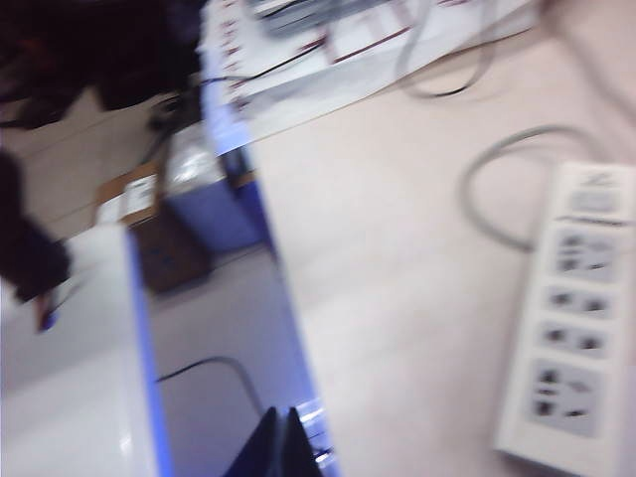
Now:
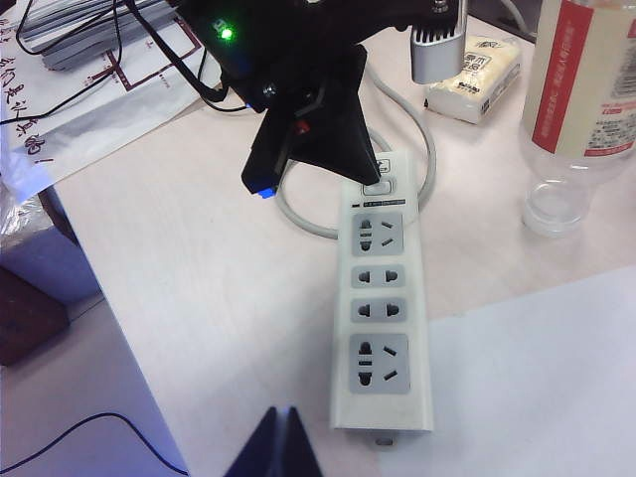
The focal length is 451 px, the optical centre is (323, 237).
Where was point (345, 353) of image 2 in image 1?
[523, 375]
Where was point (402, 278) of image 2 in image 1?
[608, 311]
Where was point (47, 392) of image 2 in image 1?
[180, 324]
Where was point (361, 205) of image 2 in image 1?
[568, 219]
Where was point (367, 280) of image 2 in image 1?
[563, 303]
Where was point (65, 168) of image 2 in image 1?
[261, 128]
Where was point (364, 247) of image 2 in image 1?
[565, 266]
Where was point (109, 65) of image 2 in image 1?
[319, 39]
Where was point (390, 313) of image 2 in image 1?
[585, 346]
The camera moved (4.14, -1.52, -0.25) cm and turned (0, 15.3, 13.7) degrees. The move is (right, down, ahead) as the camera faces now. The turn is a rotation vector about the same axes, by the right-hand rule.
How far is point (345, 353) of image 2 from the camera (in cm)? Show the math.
Same point in image 1: (523, 375)
Lens distortion: small
With the camera's turn undone = (523, 375) rotated by (0, -15.3, -13.7) degrees = (416, 330)
Disparity in x = 416 - 345 = 71 px
Pixels from centre = 416 - 323 = 93 px
Depth = (focal length × move right - pixels from centre × move ahead) / disparity = (451 × 4.14 - 93 × (-0.25)) / 71 = (1867.14 - (-23.25)) / 71 = 1890.39 / 71 = 26.6 cm
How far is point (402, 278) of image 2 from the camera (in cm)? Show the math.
Same point in image 1: (608, 311)
Lens distortion: small
With the camera's turn undone = (608, 311) rotated by (0, -15.3, -13.7) degrees = (470, 254)
Disparity in x = 470 - 402 = 68 px
Pixels from centre = 470 - 323 = 147 px
Depth = (focal length × move right - pixels from centre × move ahead) / disparity = (451 × 4.14 - 147 × (-0.25)) / 68 = (1867.14 - (-36.75)) / 68 = 1903.89 / 68 = 28.0 cm
